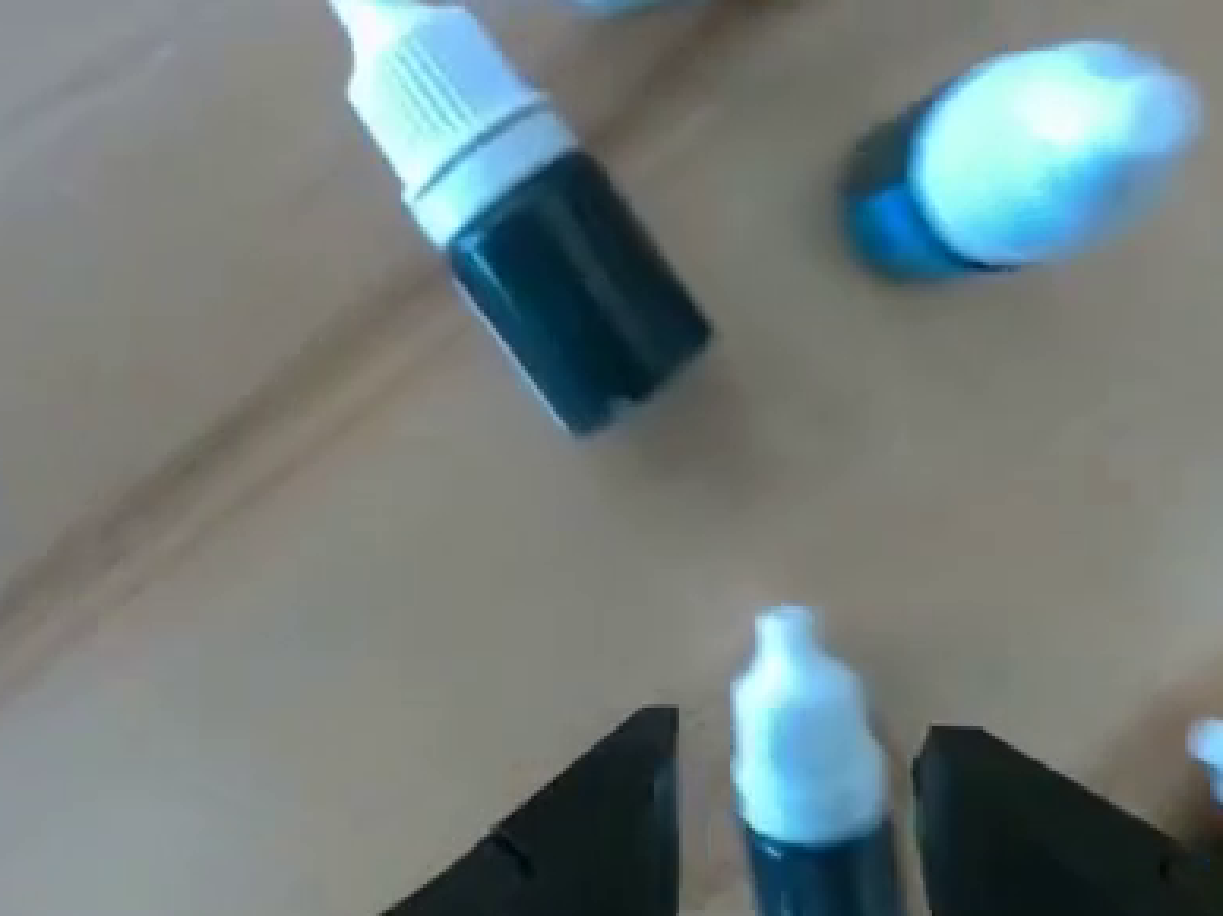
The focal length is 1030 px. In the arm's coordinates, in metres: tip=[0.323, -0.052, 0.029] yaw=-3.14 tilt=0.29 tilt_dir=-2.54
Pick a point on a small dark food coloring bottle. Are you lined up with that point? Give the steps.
Small dark food coloring bottle: pixel (807, 753)
Where the gripper would land: (807, 755)
Error right in the image ≈ -0.002 m
Error up in the image ≈ 0.002 m
Image right, in the arm's axes = (cos(yaw), sin(yaw)) = (cos(-3.14), sin(-3.14)) = (-1.000, -0.002)
Image up, in the arm's axes = (-sin(yaw), cos(yaw)) = (0.002, -1.000)
Move = error right × image right + error up × image up = -0.002 × (-1.000, -0.002) + 0.002 × (0.002, -1.000) = (0.002, -0.002) m
New position = tip + move = (0.323, -0.052) + (0.002, -0.002) = (0.325, -0.054) m
Distance to move = √(0.002² + (-0.002)²) = 0.003 m
Lined up (within 0.02 m)? 0.003 < 0.02, so yes
